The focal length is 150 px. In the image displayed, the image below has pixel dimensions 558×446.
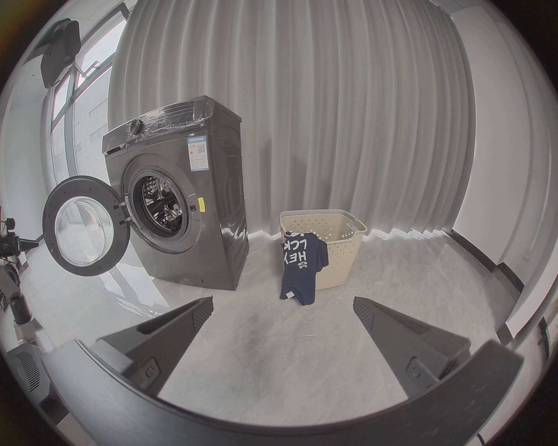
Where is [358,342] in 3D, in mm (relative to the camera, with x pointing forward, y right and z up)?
(471, 325, -492)

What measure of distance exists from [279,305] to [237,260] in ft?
1.009

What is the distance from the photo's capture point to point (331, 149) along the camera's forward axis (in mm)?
896

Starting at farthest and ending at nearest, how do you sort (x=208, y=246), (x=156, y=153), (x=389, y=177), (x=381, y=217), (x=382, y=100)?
(x=381, y=217) > (x=389, y=177) > (x=382, y=100) > (x=208, y=246) > (x=156, y=153)

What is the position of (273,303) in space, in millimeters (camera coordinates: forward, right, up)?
(670, -27, -389)

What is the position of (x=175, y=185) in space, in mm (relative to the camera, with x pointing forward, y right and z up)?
(475, -381, 138)

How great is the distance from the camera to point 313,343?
492 millimetres

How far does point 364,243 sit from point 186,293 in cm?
127.7

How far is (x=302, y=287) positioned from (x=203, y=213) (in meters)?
0.481

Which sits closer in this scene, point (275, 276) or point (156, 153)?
point (156, 153)

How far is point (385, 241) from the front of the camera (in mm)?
1133

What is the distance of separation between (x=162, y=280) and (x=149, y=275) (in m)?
0.109

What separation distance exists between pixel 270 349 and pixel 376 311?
60.0cm

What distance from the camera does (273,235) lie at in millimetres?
1189

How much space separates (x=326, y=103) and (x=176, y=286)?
1.428 metres

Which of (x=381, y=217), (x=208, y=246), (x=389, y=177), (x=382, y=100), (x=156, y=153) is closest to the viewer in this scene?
(x=156, y=153)

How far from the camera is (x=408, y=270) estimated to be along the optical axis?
80.9cm

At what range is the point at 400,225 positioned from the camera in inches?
46.86

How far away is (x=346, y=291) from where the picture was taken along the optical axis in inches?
28.19

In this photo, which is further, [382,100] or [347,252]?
[382,100]

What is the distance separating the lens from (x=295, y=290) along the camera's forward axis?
599mm

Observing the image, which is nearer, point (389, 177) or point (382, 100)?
point (382, 100)

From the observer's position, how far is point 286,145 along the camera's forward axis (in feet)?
3.069
